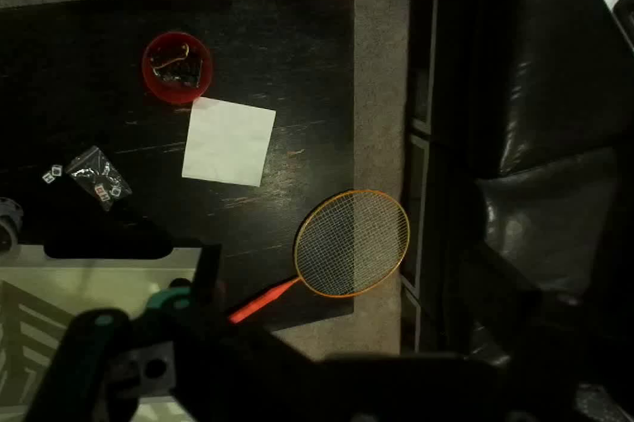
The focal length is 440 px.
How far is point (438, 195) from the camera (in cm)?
130.7
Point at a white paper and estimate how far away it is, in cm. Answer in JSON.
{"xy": [228, 142], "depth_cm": 88.9}
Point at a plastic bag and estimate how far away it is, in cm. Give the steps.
Location: (98, 177)
Endpoints: (78, 156), (116, 201)
Size in the image = √((116 − 78)² + (201 − 156)²) = 59 px
True size ≈ 11.0 cm
Distance from the camera = focal length × true size / size in the image = 440 × 11.0 / 59 = 82.0 cm
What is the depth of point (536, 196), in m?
1.13
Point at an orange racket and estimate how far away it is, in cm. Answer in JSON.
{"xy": [264, 301], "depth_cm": 103.8}
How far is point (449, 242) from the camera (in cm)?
130.1
